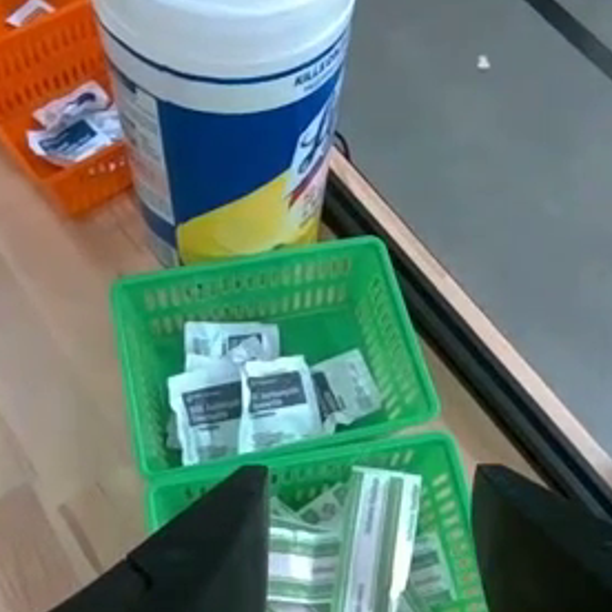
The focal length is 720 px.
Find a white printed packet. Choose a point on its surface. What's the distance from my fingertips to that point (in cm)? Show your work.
Where the fingertips would meet: pixel (382, 487), depth ≈ 10.9 cm
White printed packet: pixel (282, 422), depth ≈ 39.2 cm
Forward = object depth − fingertip depth = 39.2 − 10.9 = 28.3 cm
Right of the fingertips ≈ -2.7 cm
Down from the fingertips ≈ 1.3 cm
Distance = √(forward² + right² + down²) = √(28.3² + (-2.7)² + 1.3²) = 28.5 cm
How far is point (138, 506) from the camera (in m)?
0.386
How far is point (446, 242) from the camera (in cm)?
151.4
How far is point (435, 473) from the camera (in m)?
0.366
